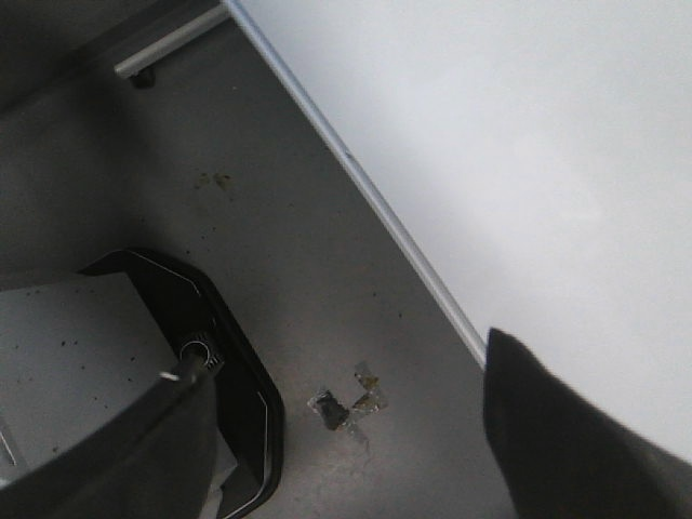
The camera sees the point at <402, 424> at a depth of 1.03m.
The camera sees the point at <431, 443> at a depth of 1.02m.
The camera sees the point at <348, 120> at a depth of 0.43m.
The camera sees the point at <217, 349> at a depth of 0.93m.
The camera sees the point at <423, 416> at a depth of 1.03m.
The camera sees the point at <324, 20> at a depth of 0.41m.
